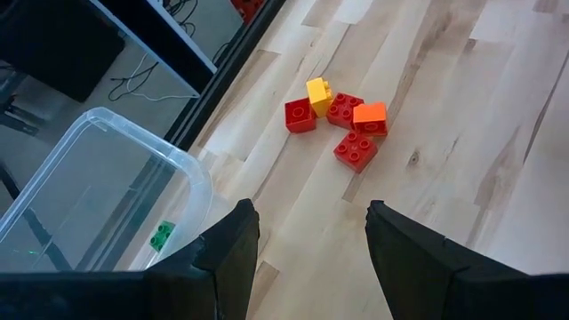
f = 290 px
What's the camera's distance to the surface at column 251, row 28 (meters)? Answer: 0.43 m
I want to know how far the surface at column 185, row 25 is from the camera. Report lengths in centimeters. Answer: 206 cm
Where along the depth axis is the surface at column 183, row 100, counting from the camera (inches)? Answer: 69 in
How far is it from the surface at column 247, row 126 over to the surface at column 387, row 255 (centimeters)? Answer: 32 cm
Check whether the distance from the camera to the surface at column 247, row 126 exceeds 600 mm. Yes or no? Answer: no
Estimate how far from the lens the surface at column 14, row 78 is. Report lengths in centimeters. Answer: 218 cm
